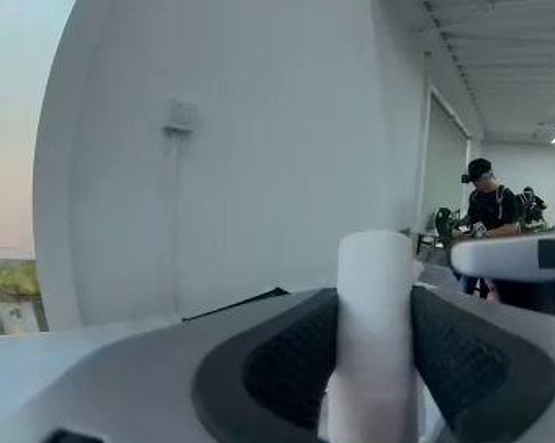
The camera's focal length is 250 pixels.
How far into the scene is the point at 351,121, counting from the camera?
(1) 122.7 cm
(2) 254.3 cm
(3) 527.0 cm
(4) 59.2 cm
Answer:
(1)
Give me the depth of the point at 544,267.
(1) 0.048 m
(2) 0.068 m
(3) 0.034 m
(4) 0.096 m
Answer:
(4)
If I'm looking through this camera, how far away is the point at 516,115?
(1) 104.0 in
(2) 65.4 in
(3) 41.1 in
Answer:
(1)
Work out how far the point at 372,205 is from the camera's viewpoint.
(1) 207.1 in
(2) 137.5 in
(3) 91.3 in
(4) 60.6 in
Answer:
(4)
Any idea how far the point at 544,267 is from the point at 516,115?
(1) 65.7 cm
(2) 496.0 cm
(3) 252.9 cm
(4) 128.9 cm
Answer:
(2)
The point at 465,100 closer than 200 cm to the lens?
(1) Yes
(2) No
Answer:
(2)
